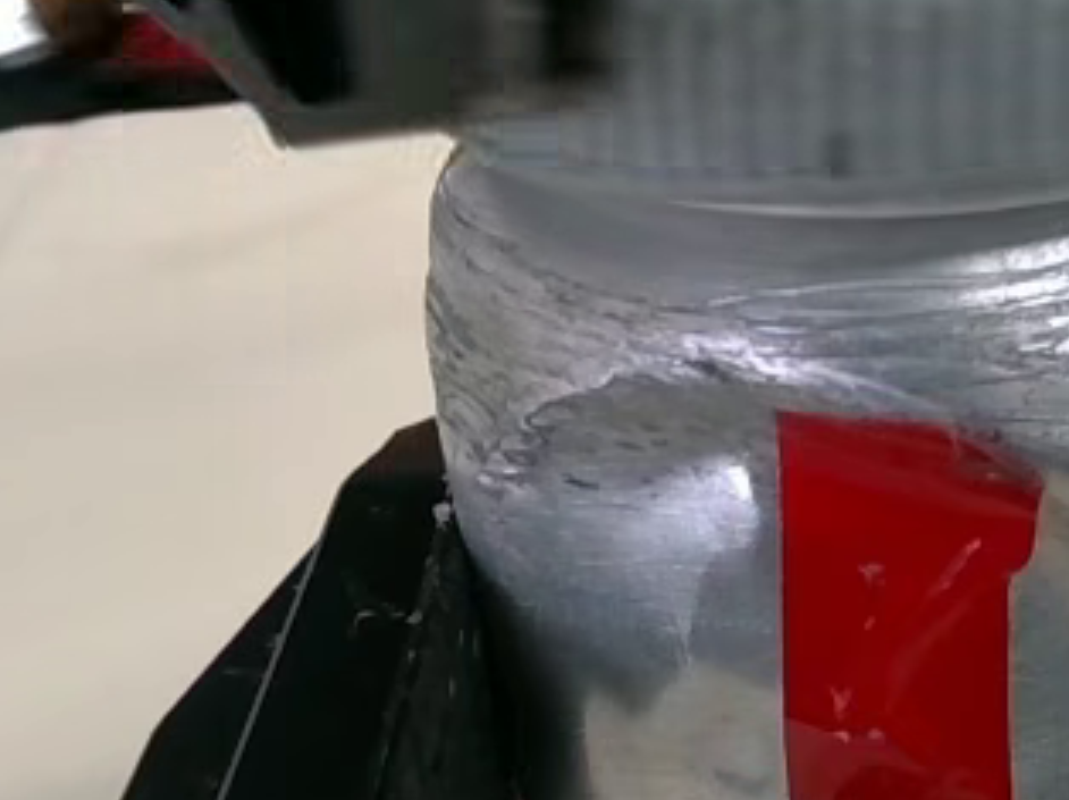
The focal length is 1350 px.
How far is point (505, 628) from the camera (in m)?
0.073
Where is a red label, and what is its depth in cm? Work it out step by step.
Pixel: (910, 774)
Edges: (788, 779), (1012, 779)
Apparent size = 1012 - 788 = 224 px
Physical size: about 1.1 cm
Distance = focal length * physical size / apparent size = 1350 * 1.1 / 224 = 6.6 cm
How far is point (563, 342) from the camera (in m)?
0.063
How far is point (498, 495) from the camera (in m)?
0.068
